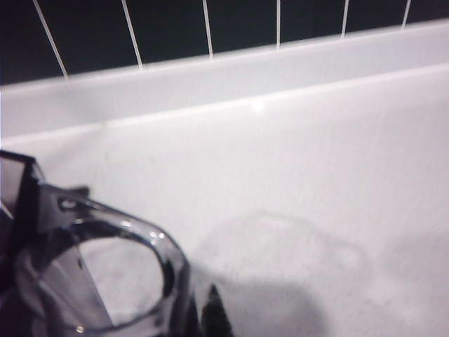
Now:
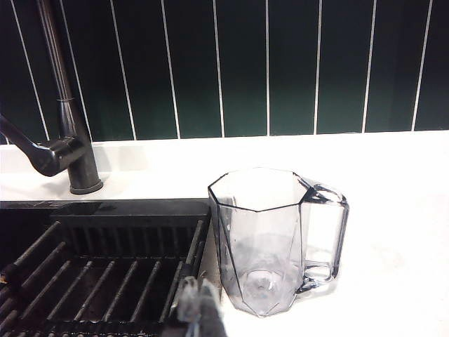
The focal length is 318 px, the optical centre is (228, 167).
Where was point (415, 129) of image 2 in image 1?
[348, 28]
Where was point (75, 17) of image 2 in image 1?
out of view
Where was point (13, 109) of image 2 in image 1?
out of view
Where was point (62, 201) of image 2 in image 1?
out of view
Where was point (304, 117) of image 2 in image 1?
[190, 26]
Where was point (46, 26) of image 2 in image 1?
out of view
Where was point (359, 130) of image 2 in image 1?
[273, 38]
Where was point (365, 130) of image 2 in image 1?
[282, 38]
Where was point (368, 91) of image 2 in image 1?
out of view
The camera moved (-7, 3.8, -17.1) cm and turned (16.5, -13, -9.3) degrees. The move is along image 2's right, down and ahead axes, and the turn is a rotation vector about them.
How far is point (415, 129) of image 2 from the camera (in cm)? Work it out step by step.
In image 1: (348, 28)
Lens distortion: small
With the camera's turn undone = (348, 28) rotated by (-16.5, 13, 9.3) degrees = (442, 145)
Disparity in x = 442 - 415 = 27 px
Pixels from centre = 442 - 228 = 214 px
Depth = (focal length * move right - pixels from centre * move ahead) / disparity = (318 * (-7) - 214 * (-17.1)) / 27 = (-2226 - (-3659.4)) / 27 = 1433.4 / 27 = 53.1 cm
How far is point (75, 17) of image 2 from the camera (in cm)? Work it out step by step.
In image 1: out of view, so can't triangulate
Estimated depth ~ 49.3 cm
